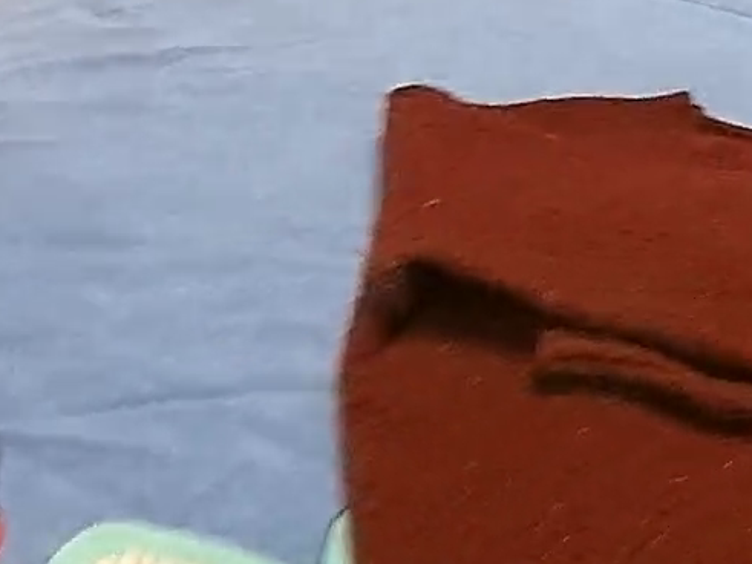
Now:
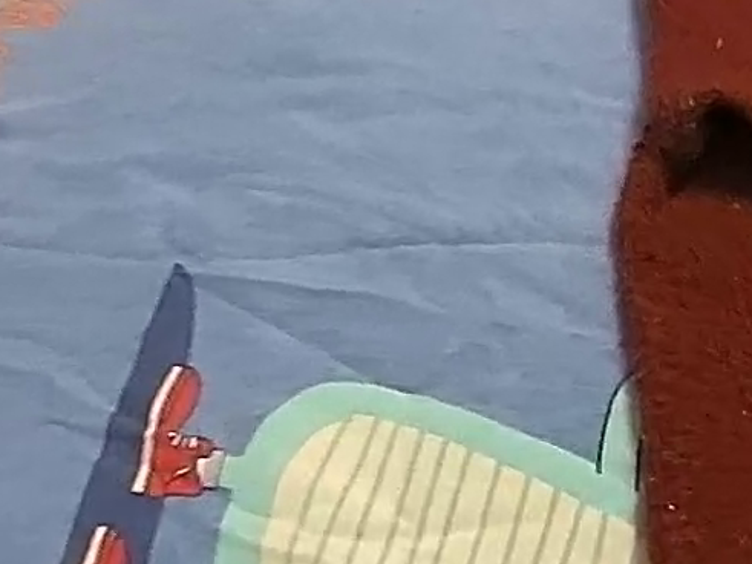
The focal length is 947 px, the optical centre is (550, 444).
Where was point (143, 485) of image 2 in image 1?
out of view
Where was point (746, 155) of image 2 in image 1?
[454, 302]
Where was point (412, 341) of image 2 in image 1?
[171, 484]
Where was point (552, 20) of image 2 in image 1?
[305, 184]
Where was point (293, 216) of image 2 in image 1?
[76, 379]
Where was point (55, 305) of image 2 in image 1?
out of view
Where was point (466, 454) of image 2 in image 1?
out of view
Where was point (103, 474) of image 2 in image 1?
out of view
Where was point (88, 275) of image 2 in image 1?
out of view
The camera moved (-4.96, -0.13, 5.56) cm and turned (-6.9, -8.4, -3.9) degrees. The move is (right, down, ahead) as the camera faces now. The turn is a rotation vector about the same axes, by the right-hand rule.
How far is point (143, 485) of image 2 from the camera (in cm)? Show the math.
Same point in image 1: out of view, so can't triangulate
Depth by eye ≈ 28.6 cm
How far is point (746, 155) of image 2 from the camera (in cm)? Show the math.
Same point in image 1: (454, 302)
Lens distortion: too large to triangulate
Depth by eye ≈ 34.3 cm
